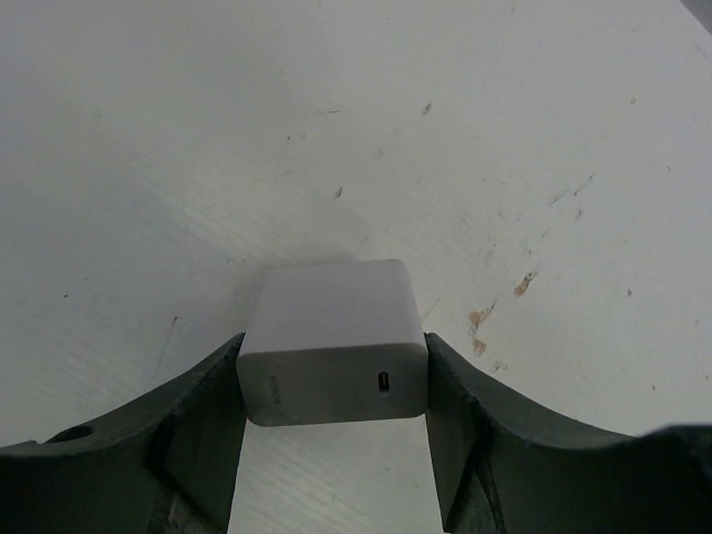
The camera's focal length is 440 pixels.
Query: Could you tell me how far apart the white charger plug @ (334, 334) and the spot at (79, 245) really are?
A: 12 centimeters B: 27 centimeters
Result: A: 12 centimeters
Query: Hey, which is nearer the camera, the white charger plug @ (334, 334) or the spot at (91, 256)?
A: the white charger plug @ (334, 334) B: the spot at (91, 256)
Result: A: the white charger plug @ (334, 334)
Query: Quick one: the spot at (79, 245) or the spot at (565, 329), which is farther out from the camera?
A: the spot at (565, 329) B: the spot at (79, 245)
Result: A: the spot at (565, 329)
